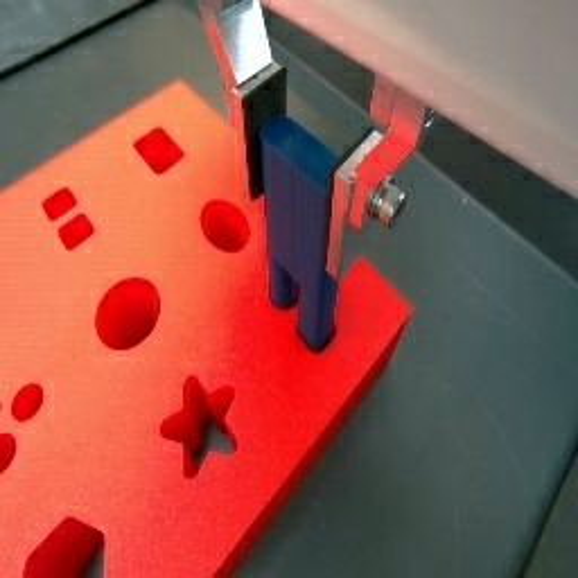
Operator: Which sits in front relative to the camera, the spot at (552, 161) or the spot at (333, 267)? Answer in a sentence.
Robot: When the spot at (552, 161) and the spot at (333, 267) are compared by distance to the camera, the closer is the spot at (552, 161).
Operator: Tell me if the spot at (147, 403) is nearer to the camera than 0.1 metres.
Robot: no
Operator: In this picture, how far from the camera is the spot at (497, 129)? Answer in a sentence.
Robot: The camera sees the spot at (497, 129) at a depth of 0.066 metres.
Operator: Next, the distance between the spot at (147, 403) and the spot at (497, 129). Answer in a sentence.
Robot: The vector from the spot at (147, 403) to the spot at (497, 129) has a length of 0.168 metres.
